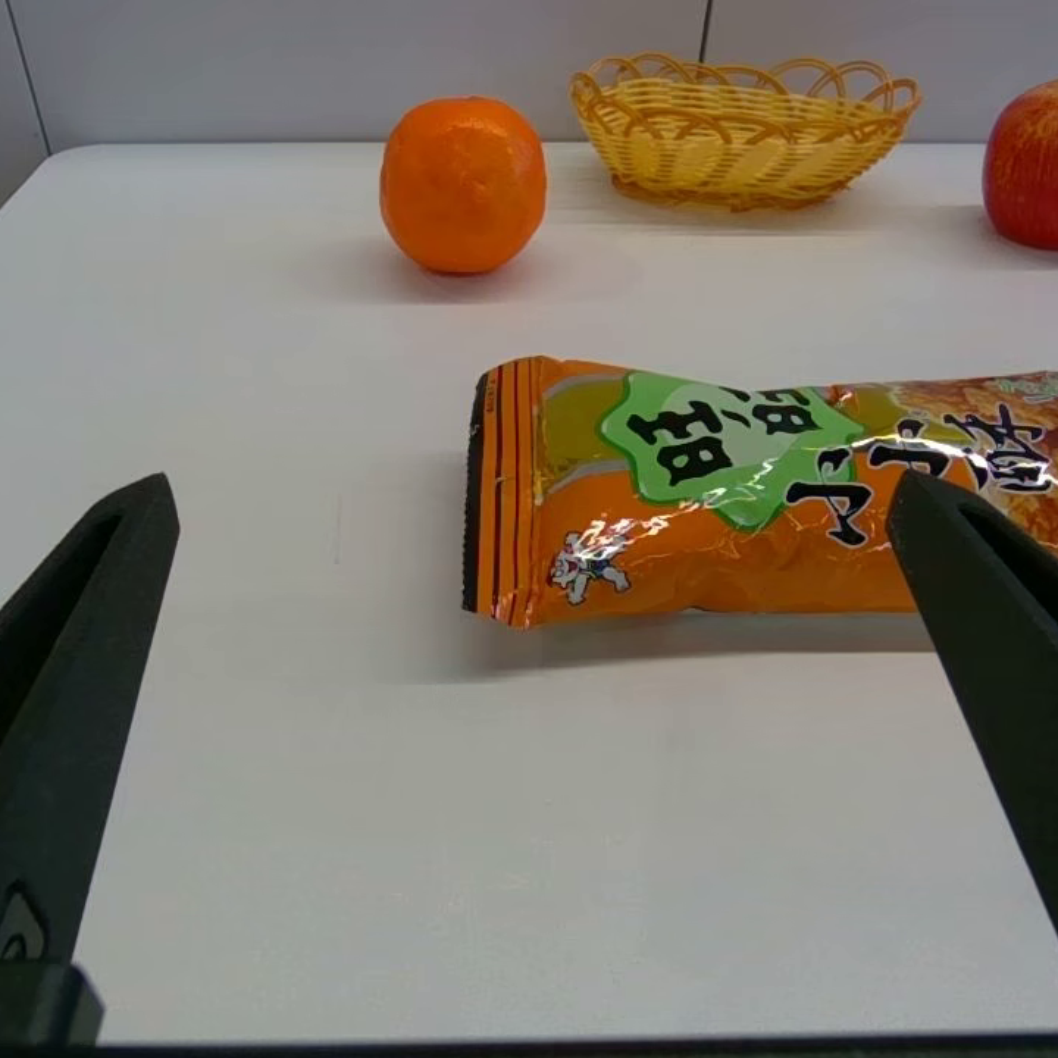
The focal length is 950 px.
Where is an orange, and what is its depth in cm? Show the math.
Pixel: (463, 156)
Edge pixels: (463, 97), (463, 272)
Size in the image = 272 - 97 = 175 px
Actual size ≈ 7.4 cm
Depth = focal length × actual size / size in the image = 950 × 7.4 / 175 = 40.2 cm
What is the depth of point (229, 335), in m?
0.41
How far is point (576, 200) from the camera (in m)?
0.52
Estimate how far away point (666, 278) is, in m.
0.45
